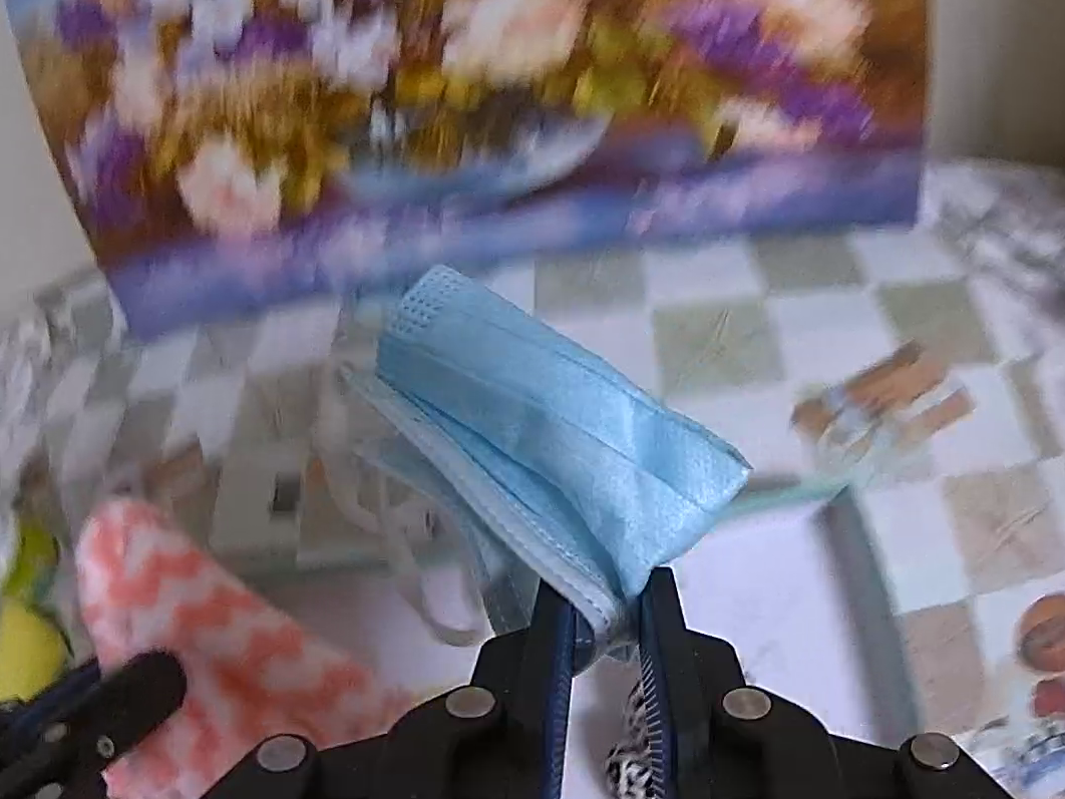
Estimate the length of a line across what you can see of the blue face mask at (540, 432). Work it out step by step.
True span ≈ 4.6 cm
Edge pixels: (462, 538), (597, 358)
Apparent span = √((597 − 462)² + (538 − 358)²) = 225 px
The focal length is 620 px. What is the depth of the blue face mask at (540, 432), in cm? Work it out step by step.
Distance = focal length × true span / apparent span = 620 × 4.6 / 225 = 12.7 cm
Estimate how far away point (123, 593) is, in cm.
13.0
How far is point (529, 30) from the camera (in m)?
0.279
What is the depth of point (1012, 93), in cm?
35.6
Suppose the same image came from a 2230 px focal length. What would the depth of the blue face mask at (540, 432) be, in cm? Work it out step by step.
Distance = focal length × true span / apparent span = 2230 × 4.6 / 225 = 45.6 cm
